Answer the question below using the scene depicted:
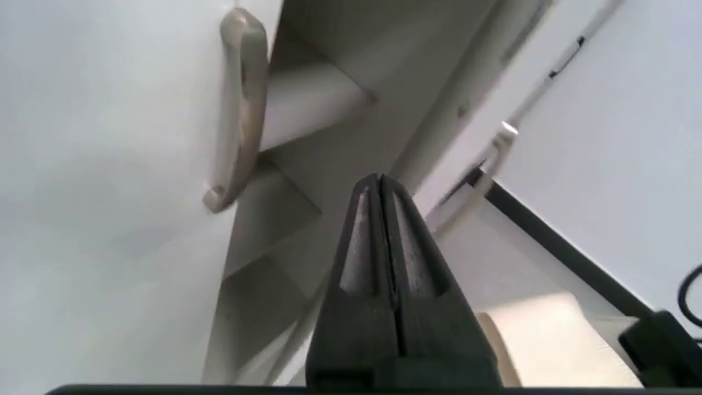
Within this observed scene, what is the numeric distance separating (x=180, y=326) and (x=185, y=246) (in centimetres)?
7.8

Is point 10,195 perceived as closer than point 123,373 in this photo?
Yes

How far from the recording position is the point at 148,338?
22.6 centimetres

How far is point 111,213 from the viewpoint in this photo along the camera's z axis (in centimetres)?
15.5

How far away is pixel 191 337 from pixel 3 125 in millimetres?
209

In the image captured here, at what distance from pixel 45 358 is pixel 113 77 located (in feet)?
0.45

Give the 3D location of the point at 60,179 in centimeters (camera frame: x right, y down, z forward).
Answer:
(-10.7, -0.9, 13.1)

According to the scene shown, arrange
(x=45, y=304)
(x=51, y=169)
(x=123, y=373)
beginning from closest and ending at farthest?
1. (x=51, y=169)
2. (x=45, y=304)
3. (x=123, y=373)

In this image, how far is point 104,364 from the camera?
0.666 feet

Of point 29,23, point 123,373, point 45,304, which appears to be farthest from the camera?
point 123,373

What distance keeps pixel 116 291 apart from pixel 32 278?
45 mm

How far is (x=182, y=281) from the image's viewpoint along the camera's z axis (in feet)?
0.74

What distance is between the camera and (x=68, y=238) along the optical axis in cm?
14.5

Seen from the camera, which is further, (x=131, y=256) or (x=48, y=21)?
(x=131, y=256)

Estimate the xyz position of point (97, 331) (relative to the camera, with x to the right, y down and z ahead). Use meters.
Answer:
(-0.132, 0.068, 0.185)

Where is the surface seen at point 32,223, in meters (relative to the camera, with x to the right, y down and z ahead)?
(-0.117, 0.008, 0.130)

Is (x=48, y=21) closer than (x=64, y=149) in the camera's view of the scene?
Yes

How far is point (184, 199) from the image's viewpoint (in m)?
0.19

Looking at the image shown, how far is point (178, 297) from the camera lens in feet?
0.76

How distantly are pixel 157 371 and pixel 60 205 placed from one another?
175 millimetres

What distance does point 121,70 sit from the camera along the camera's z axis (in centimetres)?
12.9

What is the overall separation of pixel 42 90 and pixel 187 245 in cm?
11.5

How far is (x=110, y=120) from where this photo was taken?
0.13 metres
